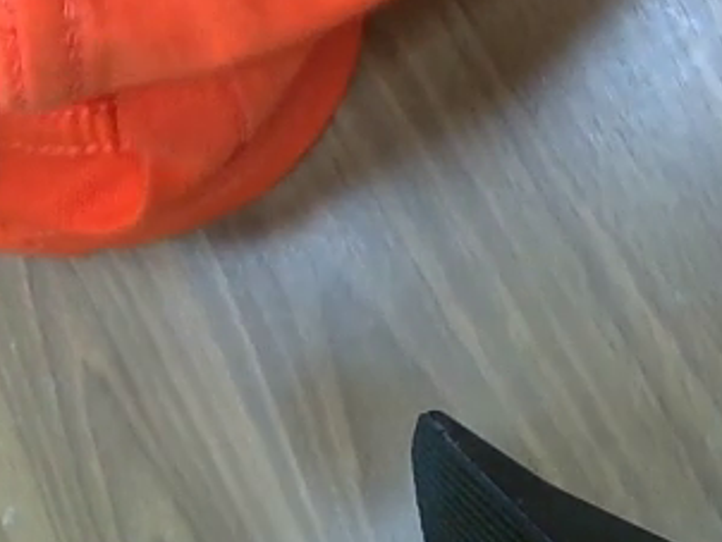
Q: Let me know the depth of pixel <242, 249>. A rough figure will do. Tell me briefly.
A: 8 inches or so.
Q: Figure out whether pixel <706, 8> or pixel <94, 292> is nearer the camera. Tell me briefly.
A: Should be pixel <706, 8>.
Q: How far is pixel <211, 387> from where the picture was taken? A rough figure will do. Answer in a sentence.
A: It's 8 inches away.
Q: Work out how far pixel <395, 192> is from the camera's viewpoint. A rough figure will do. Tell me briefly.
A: Depth: 8 inches.
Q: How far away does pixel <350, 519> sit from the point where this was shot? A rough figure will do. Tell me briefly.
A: Around 8 inches.
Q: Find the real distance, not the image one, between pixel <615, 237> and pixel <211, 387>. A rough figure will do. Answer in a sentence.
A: I get 4 inches.
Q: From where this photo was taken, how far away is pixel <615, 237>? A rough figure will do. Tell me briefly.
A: About 7 inches from the camera.
